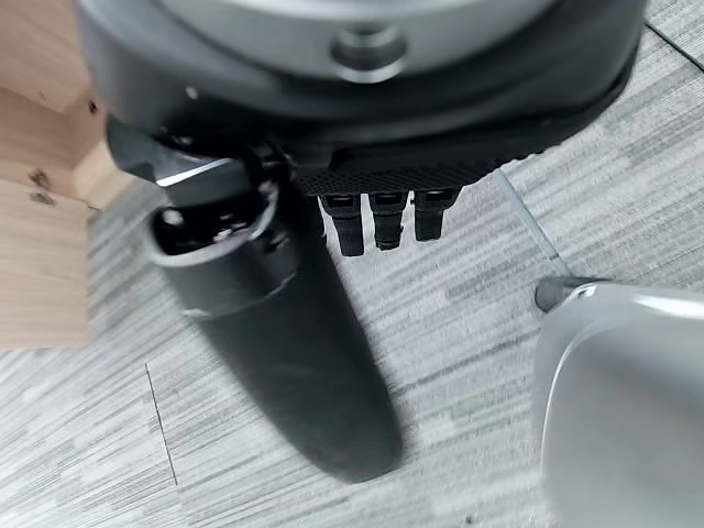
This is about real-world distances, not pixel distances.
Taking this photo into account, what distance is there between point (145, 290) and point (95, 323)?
0.621 feet

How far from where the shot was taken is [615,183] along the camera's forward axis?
1.564 feet

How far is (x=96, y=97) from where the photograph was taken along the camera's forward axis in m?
0.854

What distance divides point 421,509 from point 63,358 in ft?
3.135

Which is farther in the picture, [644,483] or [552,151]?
[552,151]

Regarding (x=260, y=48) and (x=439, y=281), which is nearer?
(x=260, y=48)

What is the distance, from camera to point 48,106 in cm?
87.2

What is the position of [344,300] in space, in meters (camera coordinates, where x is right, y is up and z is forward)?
(-0.001, -0.005, 0.071)

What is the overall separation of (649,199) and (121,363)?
1.070m

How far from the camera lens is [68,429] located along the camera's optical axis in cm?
84.3

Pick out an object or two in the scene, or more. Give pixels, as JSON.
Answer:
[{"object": "cabinet", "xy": [44, 187]}]

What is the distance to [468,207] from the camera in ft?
1.797

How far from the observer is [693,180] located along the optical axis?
44.4cm

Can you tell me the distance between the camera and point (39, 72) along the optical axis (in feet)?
2.645

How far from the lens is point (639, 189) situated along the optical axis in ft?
1.526

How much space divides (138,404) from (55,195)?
53.7 centimetres

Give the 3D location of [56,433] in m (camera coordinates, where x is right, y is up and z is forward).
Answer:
(-0.767, -0.413, 0.859)

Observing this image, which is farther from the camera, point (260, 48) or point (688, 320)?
point (688, 320)
